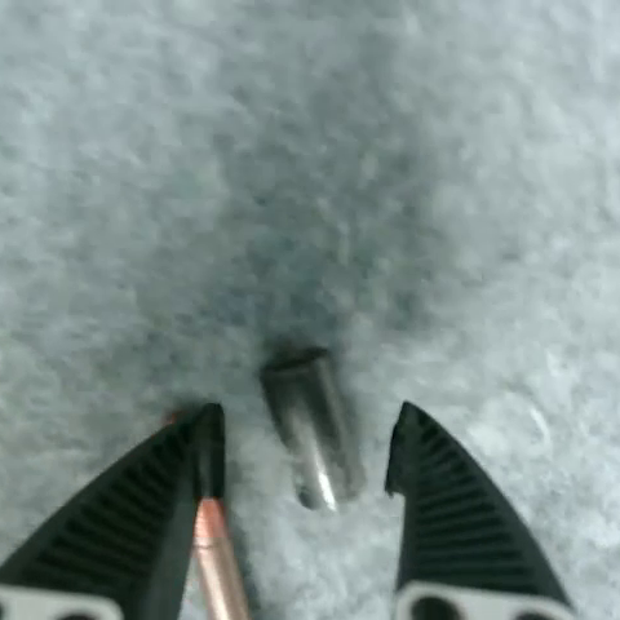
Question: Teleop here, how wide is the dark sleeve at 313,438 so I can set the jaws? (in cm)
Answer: My estimate is 1.8 centimetres.

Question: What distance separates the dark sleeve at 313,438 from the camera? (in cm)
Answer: Close to 13.4 centimetres.

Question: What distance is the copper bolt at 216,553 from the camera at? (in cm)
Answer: Somewhere near 13.4 centimetres.

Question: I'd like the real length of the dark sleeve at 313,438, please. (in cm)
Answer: close to 3.7 centimetres

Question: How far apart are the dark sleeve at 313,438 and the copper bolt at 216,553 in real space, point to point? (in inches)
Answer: ~1.4 inches

